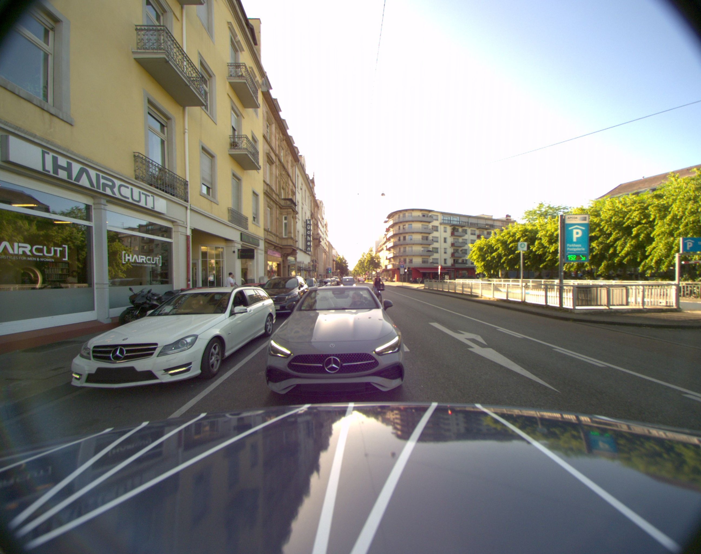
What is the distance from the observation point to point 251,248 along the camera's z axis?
17296 millimetres

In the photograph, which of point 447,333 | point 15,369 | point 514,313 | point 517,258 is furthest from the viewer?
point 517,258

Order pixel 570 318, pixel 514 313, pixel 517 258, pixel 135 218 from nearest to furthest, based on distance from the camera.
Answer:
pixel 135 218 < pixel 570 318 < pixel 514 313 < pixel 517 258

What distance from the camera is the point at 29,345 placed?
202 inches

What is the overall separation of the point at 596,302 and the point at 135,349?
1396 cm

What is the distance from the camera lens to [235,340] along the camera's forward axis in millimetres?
4777

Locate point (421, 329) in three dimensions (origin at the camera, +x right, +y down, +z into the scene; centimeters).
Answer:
(216, 155, 762)

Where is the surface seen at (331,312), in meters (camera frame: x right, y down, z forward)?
(-0.46, 0.72, 5.50)

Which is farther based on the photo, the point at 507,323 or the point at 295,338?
the point at 507,323

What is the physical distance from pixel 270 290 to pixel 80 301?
619 cm

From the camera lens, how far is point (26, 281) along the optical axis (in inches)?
327

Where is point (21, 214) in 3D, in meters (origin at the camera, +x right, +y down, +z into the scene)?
(-6.95, -1.37, 5.17)

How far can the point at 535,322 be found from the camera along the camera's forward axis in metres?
9.06

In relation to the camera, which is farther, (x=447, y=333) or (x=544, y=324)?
(x=544, y=324)

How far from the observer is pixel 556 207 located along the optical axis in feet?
139

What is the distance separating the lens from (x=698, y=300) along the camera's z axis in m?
11.7

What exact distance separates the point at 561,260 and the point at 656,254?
10.4 metres

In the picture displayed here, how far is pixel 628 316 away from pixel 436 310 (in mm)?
6861

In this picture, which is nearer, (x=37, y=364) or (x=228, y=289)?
(x=37, y=364)

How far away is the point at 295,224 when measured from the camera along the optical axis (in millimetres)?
25571

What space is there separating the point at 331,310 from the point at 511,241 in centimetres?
2983

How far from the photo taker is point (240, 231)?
14.8 metres

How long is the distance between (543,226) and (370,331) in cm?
3119
